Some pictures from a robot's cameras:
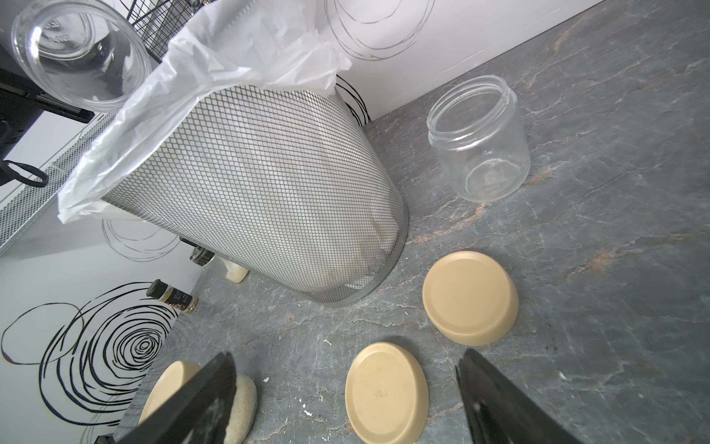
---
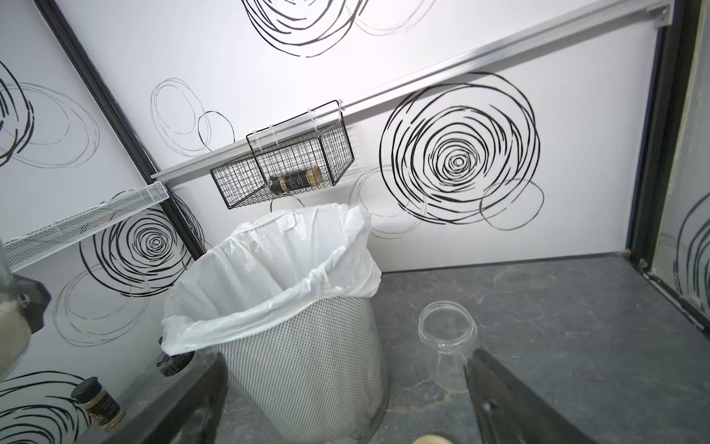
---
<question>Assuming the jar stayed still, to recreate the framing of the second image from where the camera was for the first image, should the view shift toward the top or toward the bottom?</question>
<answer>toward the top</answer>
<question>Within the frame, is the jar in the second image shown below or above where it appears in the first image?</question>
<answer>below</answer>
